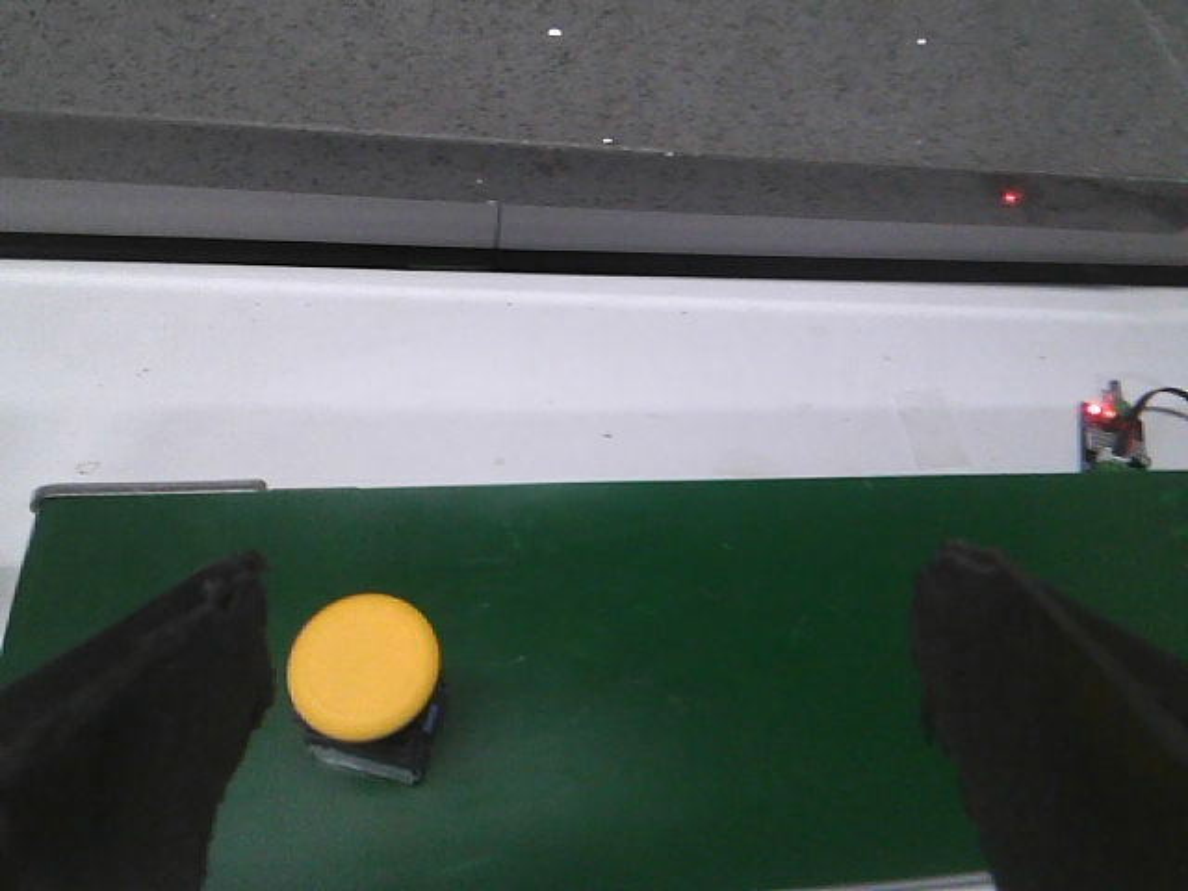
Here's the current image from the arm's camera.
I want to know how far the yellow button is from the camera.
About 248 mm
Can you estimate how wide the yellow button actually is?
About 40 mm
